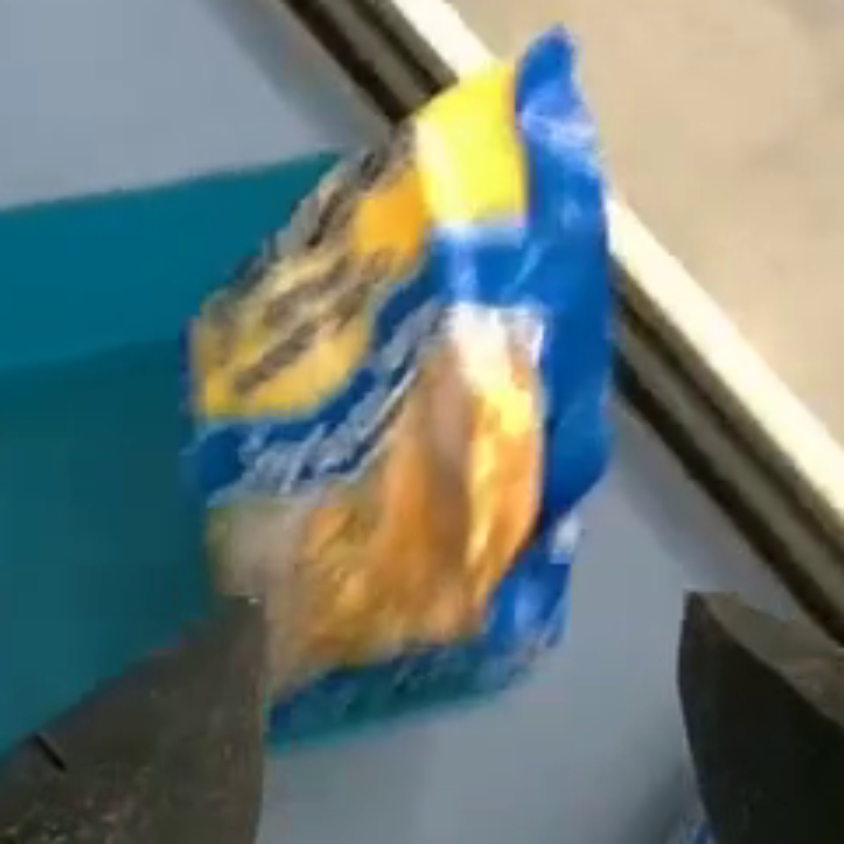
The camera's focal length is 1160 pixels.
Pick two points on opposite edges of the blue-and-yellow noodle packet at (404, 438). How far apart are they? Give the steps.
Physical size ≈ 11.4 cm
Edges: (385, 145), (422, 708)
Size in the image = sqrt((422 - 385)^2 + (708 - 145)^2) = 564 px
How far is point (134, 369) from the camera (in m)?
0.299
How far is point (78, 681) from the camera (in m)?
0.279
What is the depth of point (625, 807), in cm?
29.1
